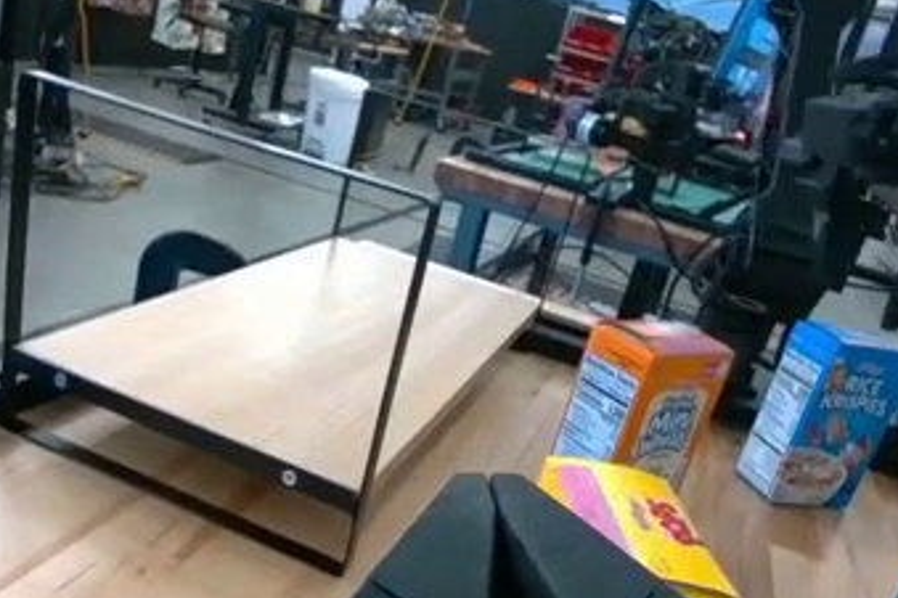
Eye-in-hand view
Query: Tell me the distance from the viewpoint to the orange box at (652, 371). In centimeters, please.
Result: 43.6 cm
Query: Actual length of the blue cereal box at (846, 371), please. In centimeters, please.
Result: 12.5 cm
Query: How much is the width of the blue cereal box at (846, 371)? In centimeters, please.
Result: 8.1 cm
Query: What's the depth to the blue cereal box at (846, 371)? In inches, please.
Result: 21.8 in
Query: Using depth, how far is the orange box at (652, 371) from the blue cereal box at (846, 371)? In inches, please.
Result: 7.8 in
